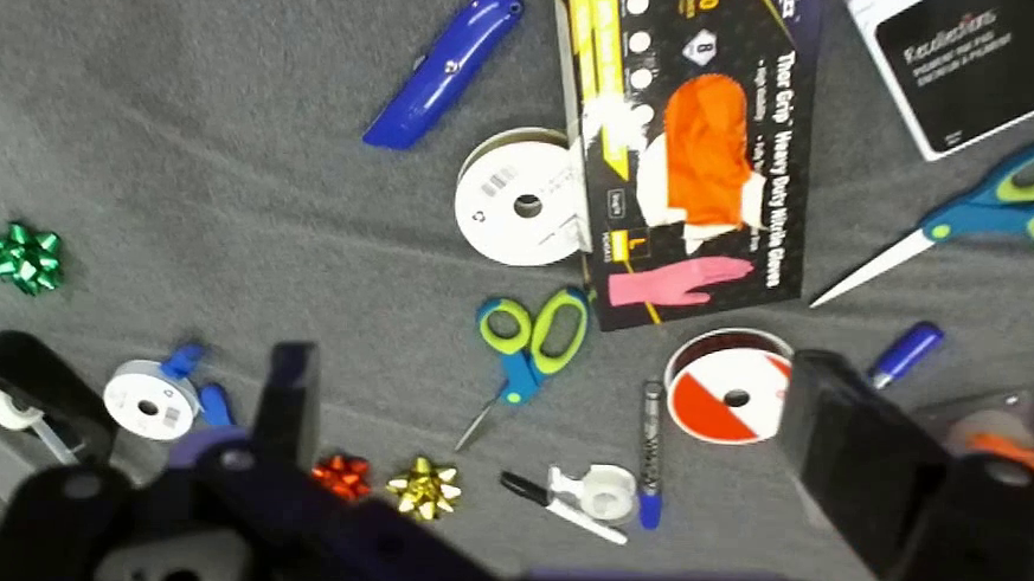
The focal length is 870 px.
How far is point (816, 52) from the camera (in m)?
0.479
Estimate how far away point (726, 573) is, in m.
0.840
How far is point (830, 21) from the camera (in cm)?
51.8
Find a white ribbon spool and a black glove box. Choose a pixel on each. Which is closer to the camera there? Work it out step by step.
White ribbon spool: pixel (515, 201), depth ≈ 61.1 cm
Black glove box: pixel (699, 117), depth ≈ 49.3 cm
Comparison: 49.3 < 61.1
Answer: black glove box
